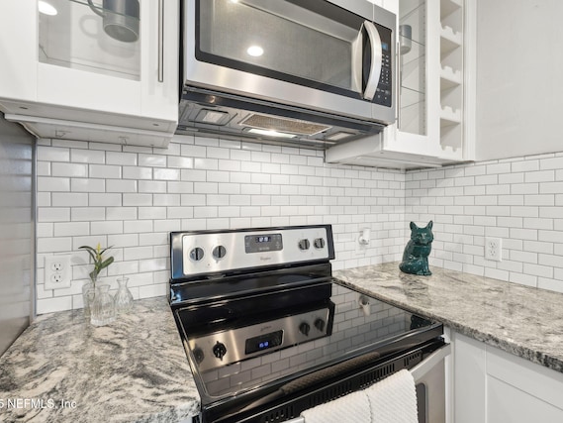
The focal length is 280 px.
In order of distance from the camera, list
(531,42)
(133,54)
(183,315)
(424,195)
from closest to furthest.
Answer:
(133,54) → (183,315) → (531,42) → (424,195)

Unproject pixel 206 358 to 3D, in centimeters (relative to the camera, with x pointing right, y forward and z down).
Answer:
(-20, 76, 39)

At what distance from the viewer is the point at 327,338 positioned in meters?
0.86

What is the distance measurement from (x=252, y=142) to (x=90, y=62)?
2.25 feet

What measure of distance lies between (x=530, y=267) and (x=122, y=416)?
1.62 meters

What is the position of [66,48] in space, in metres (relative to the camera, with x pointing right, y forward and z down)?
(-0.57, 0.76, -0.43)

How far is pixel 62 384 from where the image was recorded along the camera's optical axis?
1.98ft

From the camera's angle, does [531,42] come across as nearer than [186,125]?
No

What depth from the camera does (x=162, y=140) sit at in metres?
1.01

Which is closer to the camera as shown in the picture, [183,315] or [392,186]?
[183,315]

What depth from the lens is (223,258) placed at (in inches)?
45.8

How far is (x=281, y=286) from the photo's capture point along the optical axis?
1269mm

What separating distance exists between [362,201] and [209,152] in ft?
3.07

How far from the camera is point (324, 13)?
3.19ft

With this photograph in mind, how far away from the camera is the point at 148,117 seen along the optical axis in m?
0.79

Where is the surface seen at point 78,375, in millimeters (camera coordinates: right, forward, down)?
(-449, 635, 364)

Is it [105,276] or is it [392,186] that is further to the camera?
[392,186]

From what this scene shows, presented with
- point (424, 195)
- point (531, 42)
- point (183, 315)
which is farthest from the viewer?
point (424, 195)

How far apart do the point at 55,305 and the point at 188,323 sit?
47 centimetres

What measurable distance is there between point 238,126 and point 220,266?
0.56m

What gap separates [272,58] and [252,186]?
23.2 inches

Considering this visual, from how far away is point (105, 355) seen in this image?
72 centimetres

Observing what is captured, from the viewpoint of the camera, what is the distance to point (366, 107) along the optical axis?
1070 millimetres
